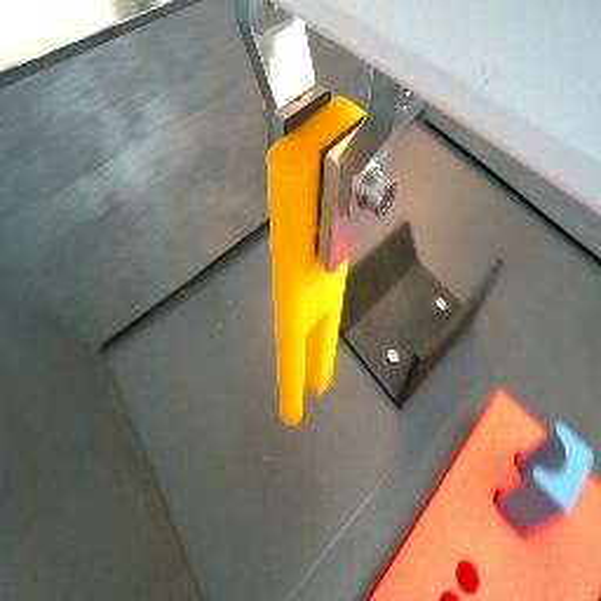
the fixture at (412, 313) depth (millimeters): 391
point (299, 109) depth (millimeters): 124
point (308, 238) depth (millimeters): 143
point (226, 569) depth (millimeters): 291
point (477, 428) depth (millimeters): 290
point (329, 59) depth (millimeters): 477
